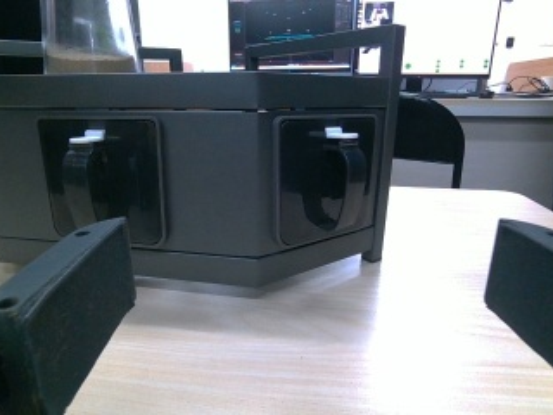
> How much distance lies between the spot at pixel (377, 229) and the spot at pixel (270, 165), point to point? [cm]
11.6cm
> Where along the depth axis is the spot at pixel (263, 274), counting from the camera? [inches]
8.9in
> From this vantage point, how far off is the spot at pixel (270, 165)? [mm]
211mm
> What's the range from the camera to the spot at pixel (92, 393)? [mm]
158mm
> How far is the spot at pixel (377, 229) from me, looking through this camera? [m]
0.285m
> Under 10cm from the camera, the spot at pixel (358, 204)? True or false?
False
